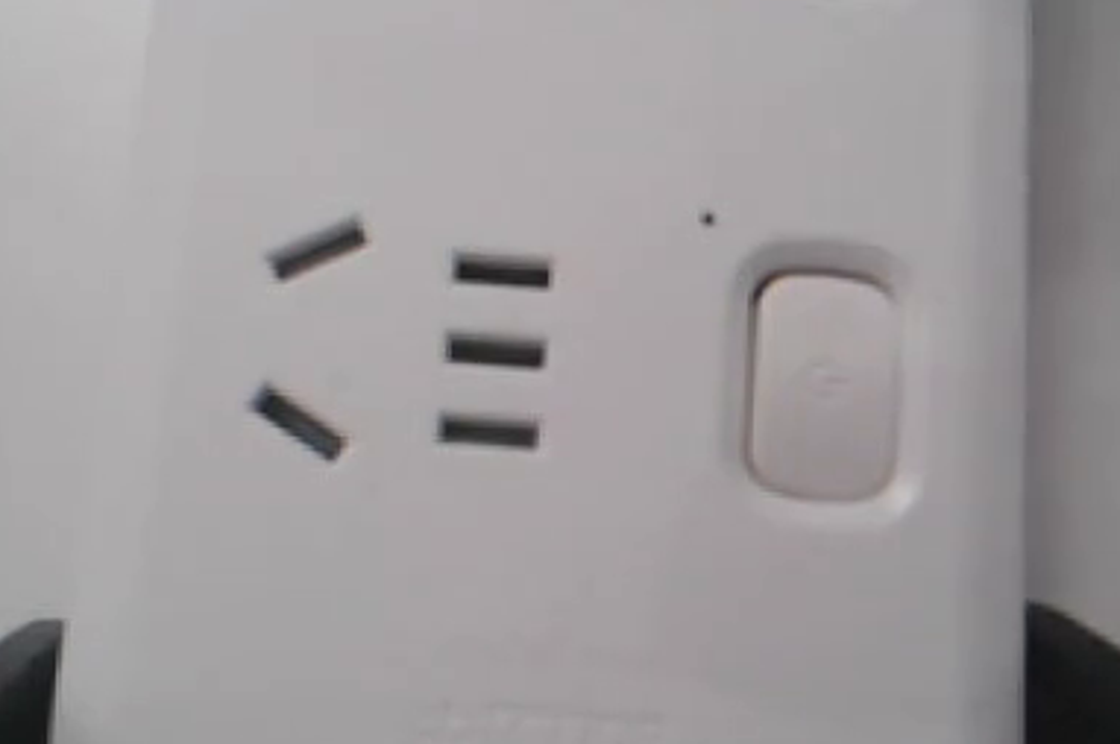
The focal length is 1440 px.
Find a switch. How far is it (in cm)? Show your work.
Location: (822, 414)
Edges: (823, 276), (823, 499)
Size in the image = 499 - 276 = 223 px
Real size ≈ 1.7 cm
Depth = focal length × real size / size in the image = 1440 × 1.7 / 223 = 11.0 cm
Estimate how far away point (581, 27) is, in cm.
11.5
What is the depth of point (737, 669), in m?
0.10
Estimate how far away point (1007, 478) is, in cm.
11.0
